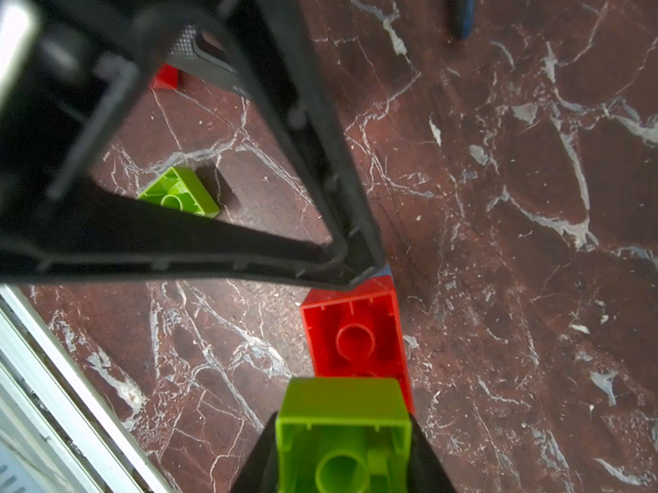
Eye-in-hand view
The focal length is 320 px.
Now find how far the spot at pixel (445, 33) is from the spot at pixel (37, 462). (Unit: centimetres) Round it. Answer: approx 41 centimetres
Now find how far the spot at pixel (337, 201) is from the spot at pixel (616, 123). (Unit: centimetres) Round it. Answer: approx 20 centimetres
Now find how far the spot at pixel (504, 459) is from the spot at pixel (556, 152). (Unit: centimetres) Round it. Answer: approx 19 centimetres
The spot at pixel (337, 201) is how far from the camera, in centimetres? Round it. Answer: About 6 centimetres.
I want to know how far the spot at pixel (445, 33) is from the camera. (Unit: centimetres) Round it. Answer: I'd estimate 17 centimetres.
